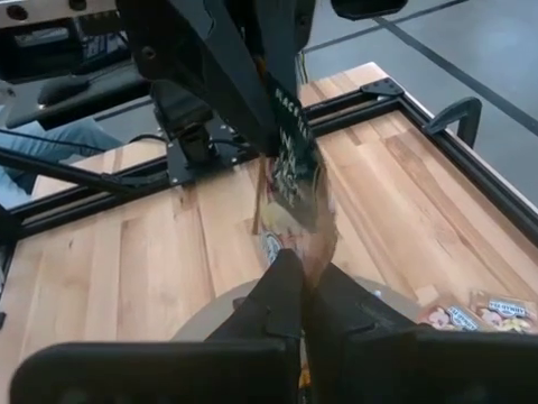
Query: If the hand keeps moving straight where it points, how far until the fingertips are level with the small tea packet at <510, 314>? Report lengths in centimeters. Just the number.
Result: 21.6
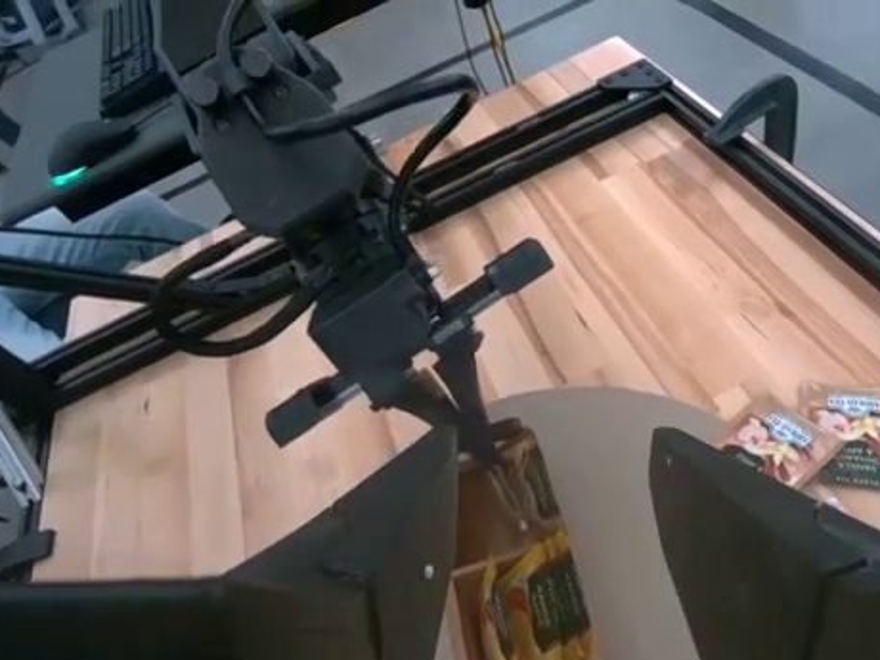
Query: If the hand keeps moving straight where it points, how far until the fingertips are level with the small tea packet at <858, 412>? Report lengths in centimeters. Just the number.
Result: 27.3
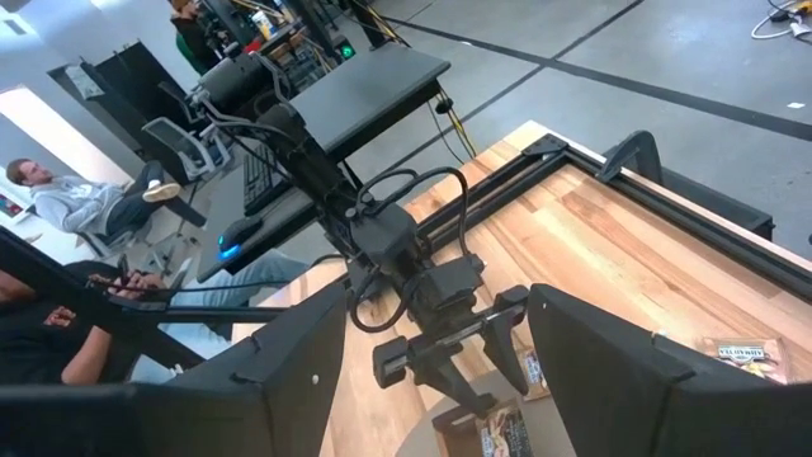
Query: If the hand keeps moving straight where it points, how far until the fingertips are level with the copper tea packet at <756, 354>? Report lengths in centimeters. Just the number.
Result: 21.5
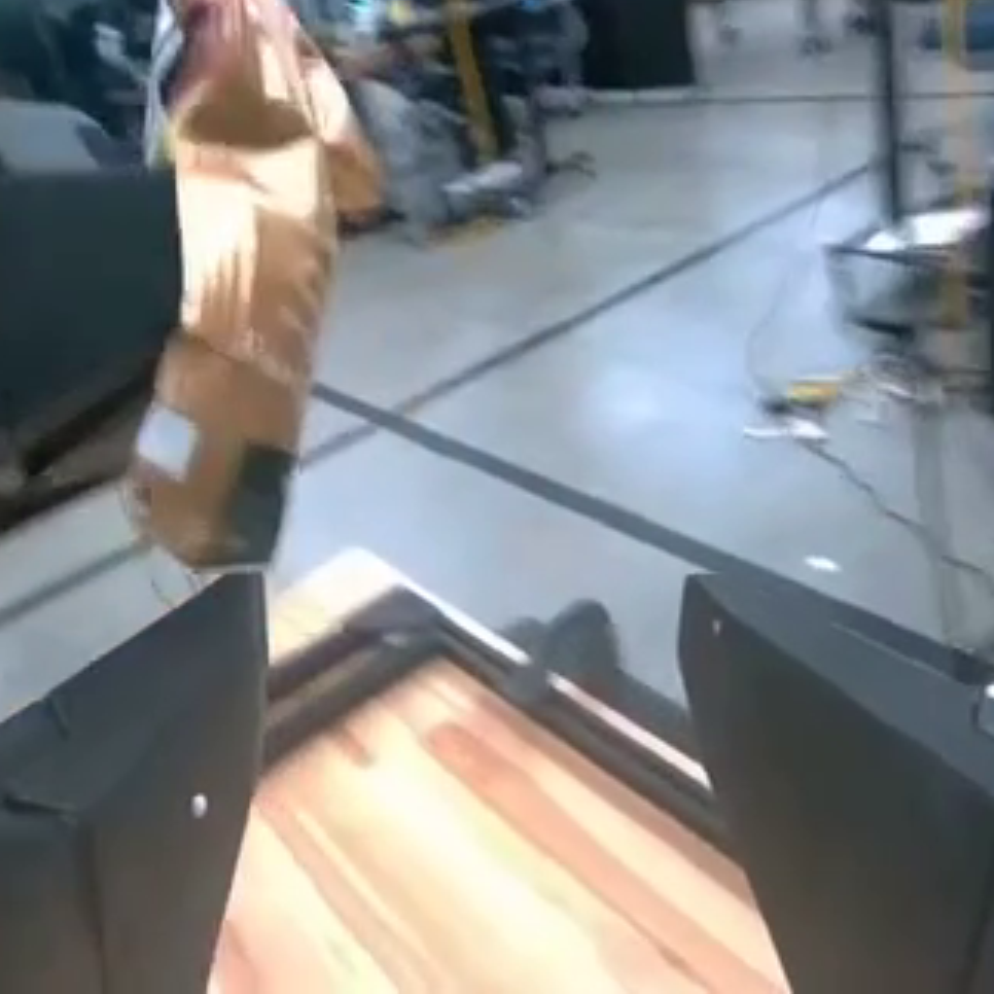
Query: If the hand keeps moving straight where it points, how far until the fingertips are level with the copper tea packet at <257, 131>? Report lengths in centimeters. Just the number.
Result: 0.5
